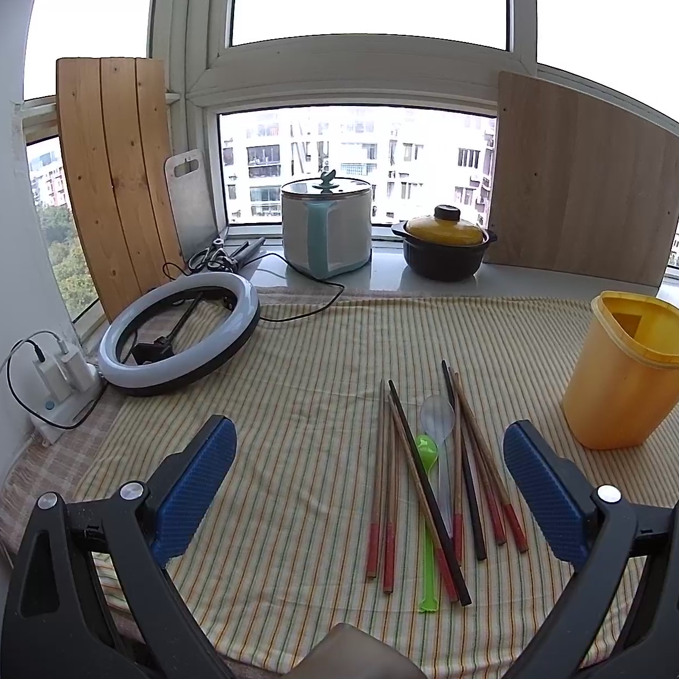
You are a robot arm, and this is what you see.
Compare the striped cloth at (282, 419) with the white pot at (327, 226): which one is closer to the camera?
I'd say the striped cloth.
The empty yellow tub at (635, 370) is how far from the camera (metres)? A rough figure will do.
Maybe 0.22 m.
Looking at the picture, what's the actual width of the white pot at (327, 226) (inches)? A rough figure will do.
Around 6 in, I'd say.
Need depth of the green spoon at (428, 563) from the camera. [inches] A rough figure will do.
Its depth is about 8 in.
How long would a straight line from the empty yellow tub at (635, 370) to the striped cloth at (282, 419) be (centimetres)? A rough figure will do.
33 cm or so.
